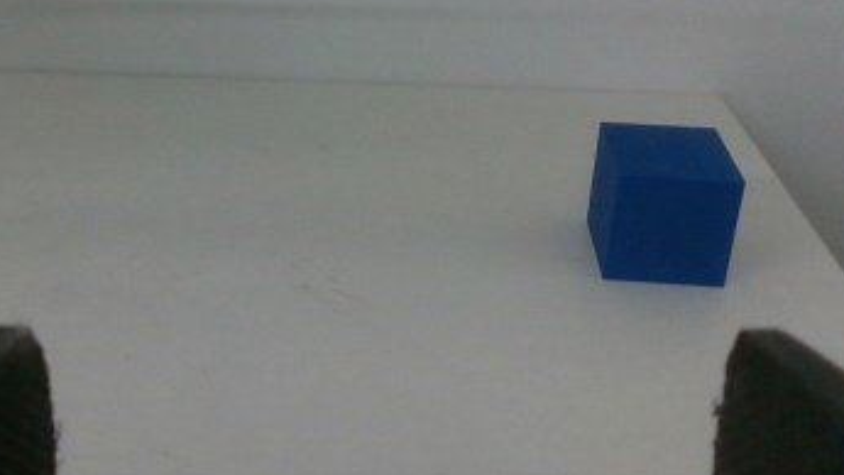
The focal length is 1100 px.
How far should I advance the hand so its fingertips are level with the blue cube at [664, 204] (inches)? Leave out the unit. 12.8
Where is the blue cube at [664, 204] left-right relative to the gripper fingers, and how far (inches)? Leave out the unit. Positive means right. +5.2
